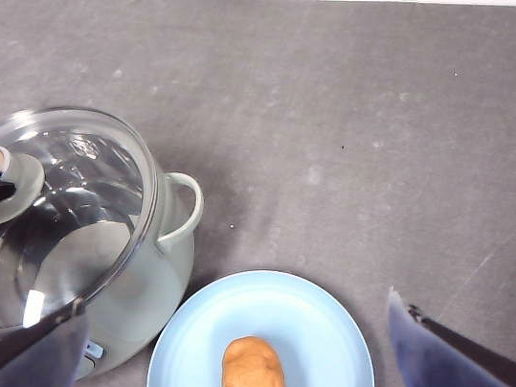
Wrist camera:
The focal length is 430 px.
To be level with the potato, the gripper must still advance 161 mm.
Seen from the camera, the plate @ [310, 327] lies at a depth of 415 mm.
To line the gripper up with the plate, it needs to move 67 mm to the right.
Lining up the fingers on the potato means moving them 10 mm to the right and 167 mm down.
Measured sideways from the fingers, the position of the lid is 213 mm to the left.
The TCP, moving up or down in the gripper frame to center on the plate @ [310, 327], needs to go 166 mm down.
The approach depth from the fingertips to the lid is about 343 mm.
